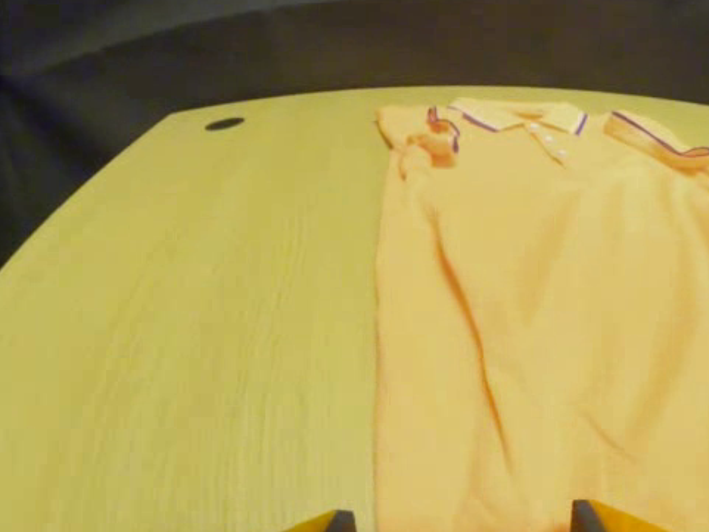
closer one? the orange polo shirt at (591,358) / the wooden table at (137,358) the orange polo shirt
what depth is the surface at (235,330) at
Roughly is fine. around 26 cm
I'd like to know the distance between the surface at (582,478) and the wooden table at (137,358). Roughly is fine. around 24 cm
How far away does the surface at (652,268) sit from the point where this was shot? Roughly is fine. around 26 cm
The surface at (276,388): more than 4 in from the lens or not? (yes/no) yes
